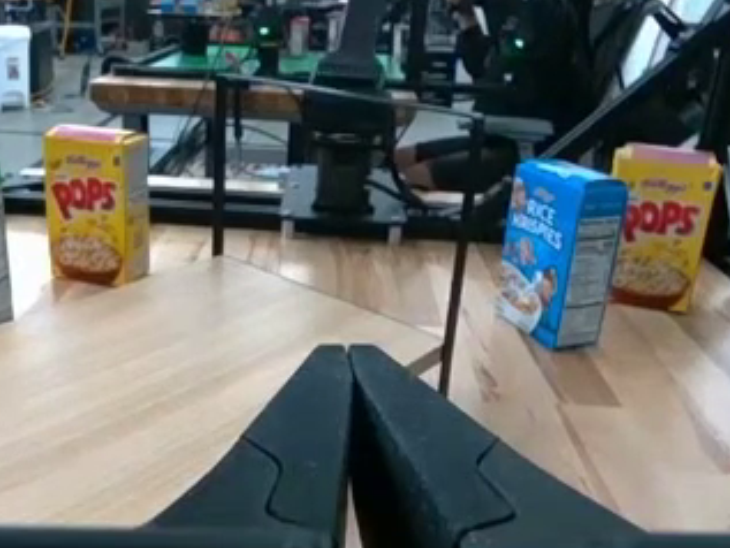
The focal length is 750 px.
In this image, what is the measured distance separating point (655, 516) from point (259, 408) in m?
0.210

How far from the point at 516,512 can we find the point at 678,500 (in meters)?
0.398

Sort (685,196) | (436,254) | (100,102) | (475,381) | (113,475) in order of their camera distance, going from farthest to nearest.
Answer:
(100,102) > (436,254) > (685,196) > (475,381) > (113,475)

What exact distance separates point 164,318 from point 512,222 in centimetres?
28.1

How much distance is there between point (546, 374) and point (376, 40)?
1.218 ft

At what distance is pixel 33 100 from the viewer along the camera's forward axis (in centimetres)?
492.3

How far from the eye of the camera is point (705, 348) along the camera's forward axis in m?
0.592

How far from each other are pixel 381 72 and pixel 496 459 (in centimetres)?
68.3

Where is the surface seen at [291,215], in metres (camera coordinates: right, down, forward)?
(-0.077, -0.060, 0.753)

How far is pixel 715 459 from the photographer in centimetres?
45.2

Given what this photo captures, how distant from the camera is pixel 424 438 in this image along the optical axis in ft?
0.252

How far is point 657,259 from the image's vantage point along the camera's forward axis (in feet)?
2.119

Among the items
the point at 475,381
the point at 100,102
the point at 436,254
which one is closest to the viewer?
the point at 475,381

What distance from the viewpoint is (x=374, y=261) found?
27.87 inches

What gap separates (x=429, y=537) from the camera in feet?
0.225

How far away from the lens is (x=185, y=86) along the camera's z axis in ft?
5.602

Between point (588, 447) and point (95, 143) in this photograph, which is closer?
point (588, 447)

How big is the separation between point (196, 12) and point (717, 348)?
176.3cm

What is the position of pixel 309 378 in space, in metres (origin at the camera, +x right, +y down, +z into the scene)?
(-0.007, 0.013, 0.092)

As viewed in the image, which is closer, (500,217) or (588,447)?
(588,447)

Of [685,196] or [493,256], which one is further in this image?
[493,256]

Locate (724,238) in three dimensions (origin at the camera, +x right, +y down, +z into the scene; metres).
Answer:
(0.360, -0.037, 0.793)

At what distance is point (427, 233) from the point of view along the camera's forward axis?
0.776 metres
